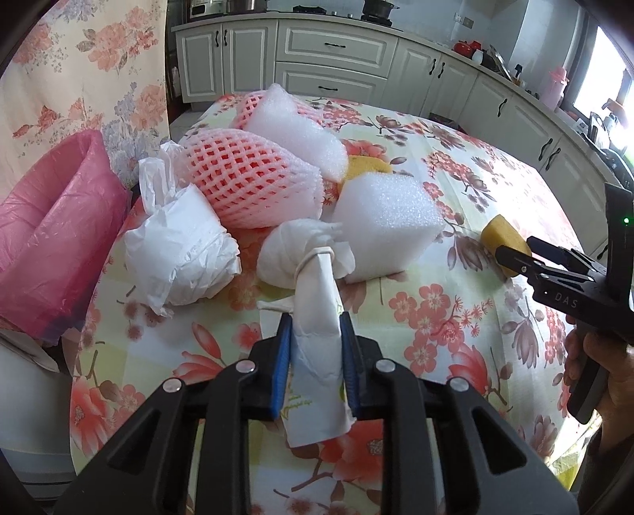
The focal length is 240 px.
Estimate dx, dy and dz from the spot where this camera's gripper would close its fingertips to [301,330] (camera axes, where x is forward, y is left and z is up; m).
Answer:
(-0.027, 0.006, 0.004)

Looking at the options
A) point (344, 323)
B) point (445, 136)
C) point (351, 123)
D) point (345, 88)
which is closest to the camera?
point (344, 323)

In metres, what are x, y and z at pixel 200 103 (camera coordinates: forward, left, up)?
(1.458, 0.896, 1.227)

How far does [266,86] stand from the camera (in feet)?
4.403

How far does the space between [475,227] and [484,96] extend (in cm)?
148.7

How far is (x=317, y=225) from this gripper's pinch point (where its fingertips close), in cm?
5.8

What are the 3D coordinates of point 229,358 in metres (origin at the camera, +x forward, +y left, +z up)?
(0.151, 0.059, -0.066)

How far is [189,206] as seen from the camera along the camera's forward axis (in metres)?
0.141

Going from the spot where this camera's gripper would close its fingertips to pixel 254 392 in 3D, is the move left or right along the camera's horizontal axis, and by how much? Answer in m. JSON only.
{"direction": "left", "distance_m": 0.019}

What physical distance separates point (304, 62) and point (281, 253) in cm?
162.5

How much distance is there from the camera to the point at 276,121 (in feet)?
0.571

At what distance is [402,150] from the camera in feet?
1.013

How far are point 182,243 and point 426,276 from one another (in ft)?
0.631

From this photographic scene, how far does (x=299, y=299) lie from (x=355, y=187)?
8.6cm

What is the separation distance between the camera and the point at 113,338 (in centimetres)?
14.0

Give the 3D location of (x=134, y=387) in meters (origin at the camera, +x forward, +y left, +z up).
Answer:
(0.125, 0.134, -0.094)

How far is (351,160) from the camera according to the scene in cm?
22.8

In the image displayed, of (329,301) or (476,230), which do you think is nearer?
(329,301)

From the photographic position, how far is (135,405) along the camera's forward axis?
118mm

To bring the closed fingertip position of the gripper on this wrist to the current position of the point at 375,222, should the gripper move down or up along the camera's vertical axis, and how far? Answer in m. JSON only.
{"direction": "up", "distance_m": 0.056}

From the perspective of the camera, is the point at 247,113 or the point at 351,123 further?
the point at 351,123

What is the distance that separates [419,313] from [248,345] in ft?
0.438

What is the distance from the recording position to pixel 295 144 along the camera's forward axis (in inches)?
6.68

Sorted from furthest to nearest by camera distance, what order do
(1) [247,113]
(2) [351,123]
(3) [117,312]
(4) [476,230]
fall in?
(2) [351,123], (4) [476,230], (1) [247,113], (3) [117,312]

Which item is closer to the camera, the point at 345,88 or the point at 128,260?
the point at 128,260

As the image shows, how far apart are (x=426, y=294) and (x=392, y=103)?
164.6cm

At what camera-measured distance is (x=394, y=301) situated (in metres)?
0.186
